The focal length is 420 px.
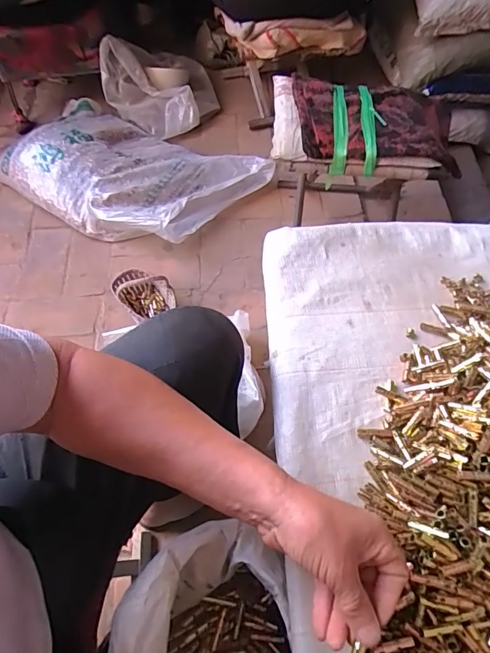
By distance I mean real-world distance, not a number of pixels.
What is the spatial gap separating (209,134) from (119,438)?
1.210 meters

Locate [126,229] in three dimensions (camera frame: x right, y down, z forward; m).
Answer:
(-0.310, -0.254, 1.105)

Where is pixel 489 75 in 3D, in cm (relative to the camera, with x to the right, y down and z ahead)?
(80.7, -83.2, 139.3)

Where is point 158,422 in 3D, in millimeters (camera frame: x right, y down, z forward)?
(-75, 84, 367)

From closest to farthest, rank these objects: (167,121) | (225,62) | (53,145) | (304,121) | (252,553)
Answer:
(252,553) → (304,121) → (53,145) → (167,121) → (225,62)

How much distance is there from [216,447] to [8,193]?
3.844 ft

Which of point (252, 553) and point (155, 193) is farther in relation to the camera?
point (155, 193)

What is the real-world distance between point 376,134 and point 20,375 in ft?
2.805

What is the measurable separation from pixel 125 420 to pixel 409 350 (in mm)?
370

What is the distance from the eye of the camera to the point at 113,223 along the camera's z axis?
1.098 meters

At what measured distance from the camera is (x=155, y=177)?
1.134m

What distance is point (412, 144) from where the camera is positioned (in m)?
0.881

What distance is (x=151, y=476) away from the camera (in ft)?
1.282

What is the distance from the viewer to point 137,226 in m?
1.084

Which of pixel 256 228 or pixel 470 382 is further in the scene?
pixel 256 228

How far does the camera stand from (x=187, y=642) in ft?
1.568

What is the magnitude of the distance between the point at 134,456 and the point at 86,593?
0.894 ft

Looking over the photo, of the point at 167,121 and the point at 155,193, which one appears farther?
the point at 167,121

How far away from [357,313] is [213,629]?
421mm

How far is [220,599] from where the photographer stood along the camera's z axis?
492mm

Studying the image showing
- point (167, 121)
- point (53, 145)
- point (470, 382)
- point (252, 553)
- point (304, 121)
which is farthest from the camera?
point (167, 121)

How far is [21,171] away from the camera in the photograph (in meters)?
1.110

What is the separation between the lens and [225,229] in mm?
1188
